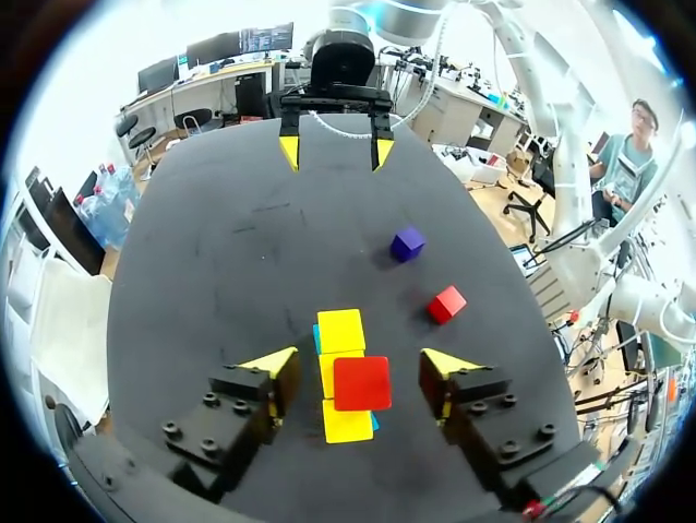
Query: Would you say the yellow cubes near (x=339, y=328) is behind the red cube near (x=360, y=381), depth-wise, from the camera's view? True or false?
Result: true
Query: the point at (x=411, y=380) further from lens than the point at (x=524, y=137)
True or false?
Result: false
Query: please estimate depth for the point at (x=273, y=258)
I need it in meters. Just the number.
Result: 0.285
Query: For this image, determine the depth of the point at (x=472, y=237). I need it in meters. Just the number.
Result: 0.350
